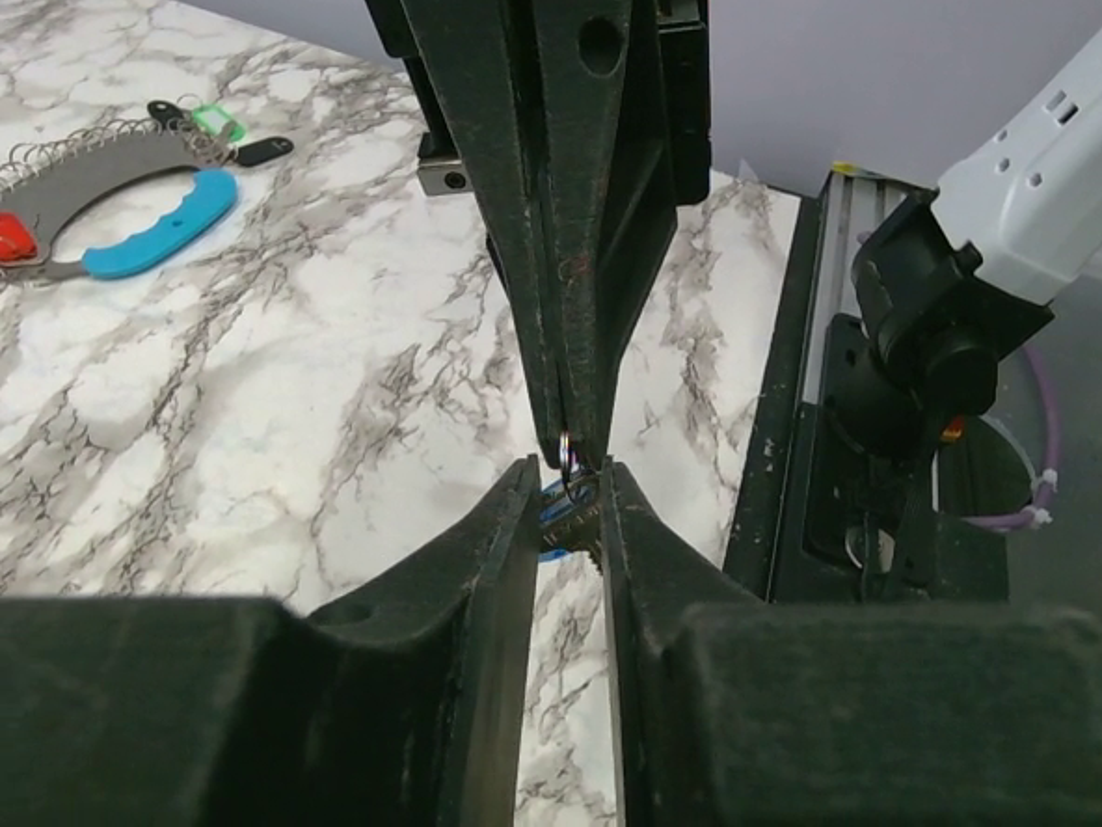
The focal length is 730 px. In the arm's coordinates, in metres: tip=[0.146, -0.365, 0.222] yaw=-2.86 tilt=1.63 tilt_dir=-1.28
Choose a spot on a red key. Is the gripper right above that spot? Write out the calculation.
Red key: pixel (19, 244)
Where the gripper would land: (569, 480)
Gap right in the picture ≈ -0.312 m
Gap up in the picture ≈ 0.266 m
Picture right, in the arm's axes = (cos(yaw), sin(yaw)) = (cos(-2.86), sin(-2.86)) = (-0.961, -0.278)
Picture up, in the arm's axes = (-sin(yaw), cos(yaw)) = (0.278, -0.961)
Move = gap right · picture right + gap up · picture up = -0.312 · (-0.961, -0.278) + 0.266 · (0.278, -0.961) = (0.374, -0.169) m
Goal = tip + move = (0.146, -0.365) + (0.374, -0.169) = (0.520, -0.534) m
Distance to move = √(0.374² + (-0.169)²) = 0.410 m
Lined up (within 0.02 m)? 0.410 ≥ 0.02, so no
